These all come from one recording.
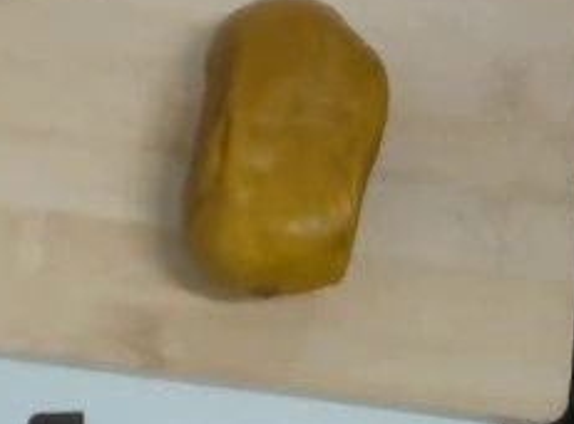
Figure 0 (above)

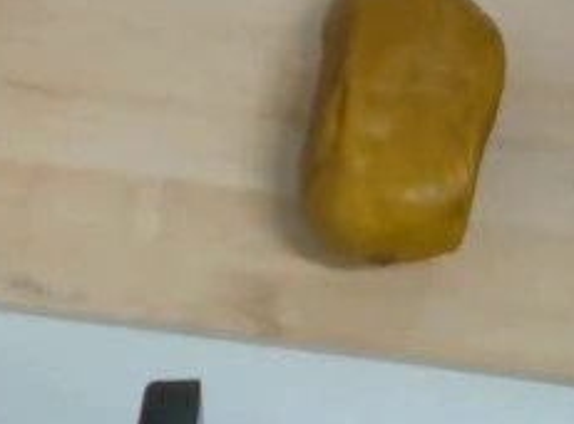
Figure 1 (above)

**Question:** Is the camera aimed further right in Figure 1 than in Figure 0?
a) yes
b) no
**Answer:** b

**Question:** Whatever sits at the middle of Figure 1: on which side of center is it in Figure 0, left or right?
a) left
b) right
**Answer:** a

